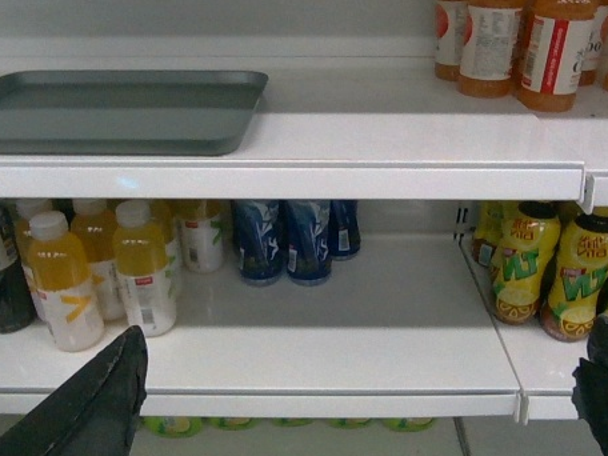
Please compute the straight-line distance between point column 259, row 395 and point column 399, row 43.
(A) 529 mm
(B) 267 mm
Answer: (A)
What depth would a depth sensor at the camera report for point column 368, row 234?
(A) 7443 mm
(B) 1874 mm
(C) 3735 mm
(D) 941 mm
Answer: (D)
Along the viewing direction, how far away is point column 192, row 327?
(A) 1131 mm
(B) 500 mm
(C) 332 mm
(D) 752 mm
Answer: (D)
